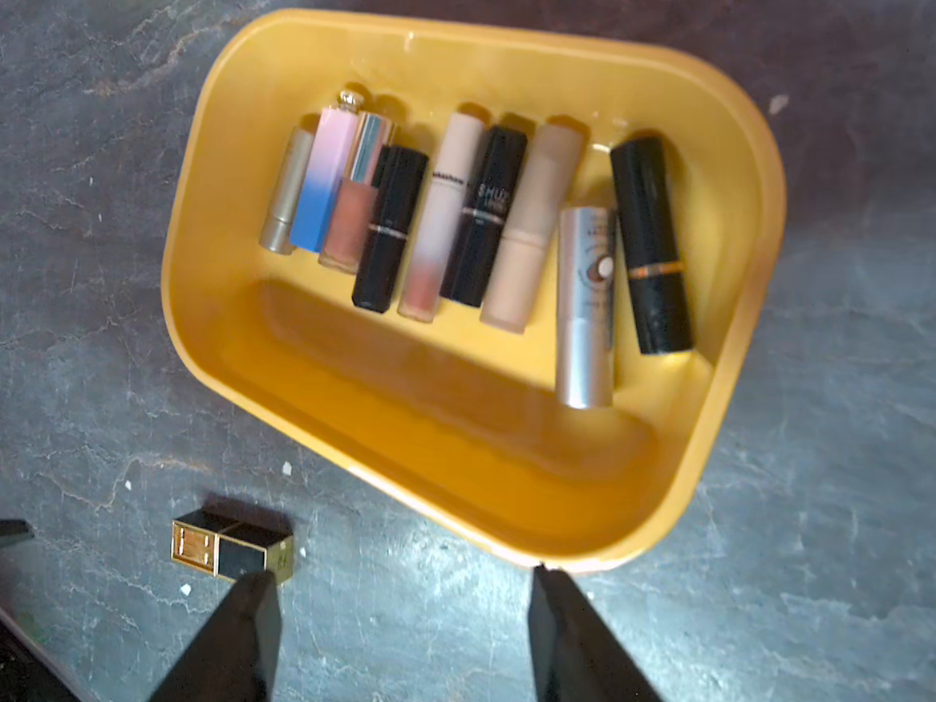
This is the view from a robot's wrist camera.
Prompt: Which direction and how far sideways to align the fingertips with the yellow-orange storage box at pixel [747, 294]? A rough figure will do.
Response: Right 10 cm

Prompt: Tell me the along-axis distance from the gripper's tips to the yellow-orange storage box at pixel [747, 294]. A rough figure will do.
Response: Roughly 8 cm

